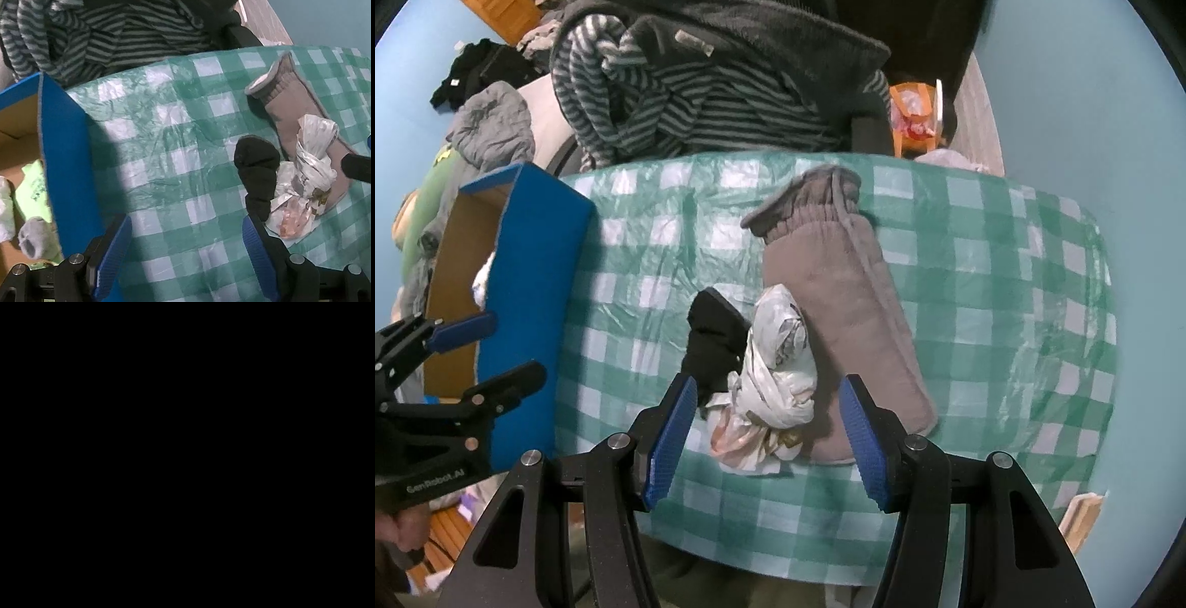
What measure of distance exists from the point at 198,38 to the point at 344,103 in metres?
0.35

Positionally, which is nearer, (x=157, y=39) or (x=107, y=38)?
(x=107, y=38)

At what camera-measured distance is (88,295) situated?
2.33 inches

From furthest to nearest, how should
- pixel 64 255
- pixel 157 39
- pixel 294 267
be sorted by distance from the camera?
pixel 157 39
pixel 64 255
pixel 294 267

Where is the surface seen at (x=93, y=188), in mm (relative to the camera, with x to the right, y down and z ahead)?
(-110, 45, 236)

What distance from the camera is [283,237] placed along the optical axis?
0.711ft

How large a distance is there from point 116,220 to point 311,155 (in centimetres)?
19.1

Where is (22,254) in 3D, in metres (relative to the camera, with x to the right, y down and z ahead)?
(-0.238, 0.147, 0.213)

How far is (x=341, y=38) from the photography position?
0.41 m

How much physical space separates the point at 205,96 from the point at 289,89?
10.8 centimetres

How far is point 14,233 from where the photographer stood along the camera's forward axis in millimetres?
203

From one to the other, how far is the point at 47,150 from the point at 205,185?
0.17 metres

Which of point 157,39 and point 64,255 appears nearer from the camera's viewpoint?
point 64,255

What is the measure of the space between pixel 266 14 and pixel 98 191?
3.117 ft

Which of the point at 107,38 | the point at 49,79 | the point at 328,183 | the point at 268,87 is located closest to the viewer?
the point at 49,79

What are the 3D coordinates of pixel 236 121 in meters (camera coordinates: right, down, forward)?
(0.065, -0.038, 0.265)

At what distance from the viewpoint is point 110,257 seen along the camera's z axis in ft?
0.27

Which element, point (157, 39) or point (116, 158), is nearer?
point (116, 158)

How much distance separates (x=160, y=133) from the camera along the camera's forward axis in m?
0.26

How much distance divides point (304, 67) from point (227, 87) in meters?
0.15

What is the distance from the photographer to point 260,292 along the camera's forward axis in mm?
217

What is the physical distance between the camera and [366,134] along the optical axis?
0.881 feet

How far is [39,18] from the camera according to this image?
0.26 m
